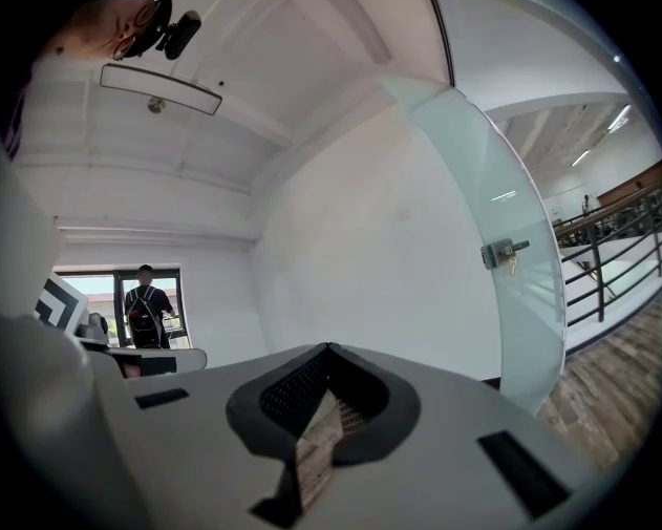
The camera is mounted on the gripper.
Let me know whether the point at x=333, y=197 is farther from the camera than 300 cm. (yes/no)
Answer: no
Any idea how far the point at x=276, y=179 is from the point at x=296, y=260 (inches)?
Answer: 50.2 in
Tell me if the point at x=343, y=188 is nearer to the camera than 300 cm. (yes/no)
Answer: yes
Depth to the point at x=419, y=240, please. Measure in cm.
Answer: 102.2 cm
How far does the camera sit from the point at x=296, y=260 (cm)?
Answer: 170.2 cm
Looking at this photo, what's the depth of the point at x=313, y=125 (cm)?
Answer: 168.9 cm
